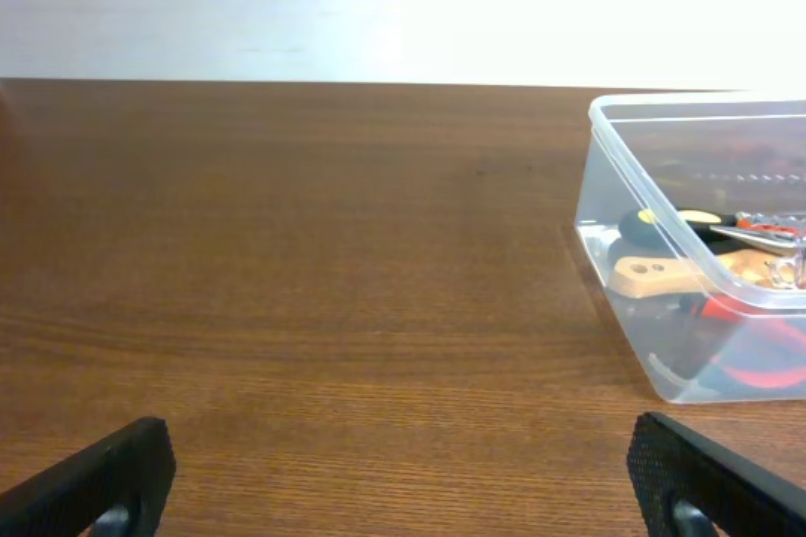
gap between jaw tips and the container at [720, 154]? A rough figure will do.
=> 0.37 m
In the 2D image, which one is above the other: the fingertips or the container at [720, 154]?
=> the container at [720, 154]
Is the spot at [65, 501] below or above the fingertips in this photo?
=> below
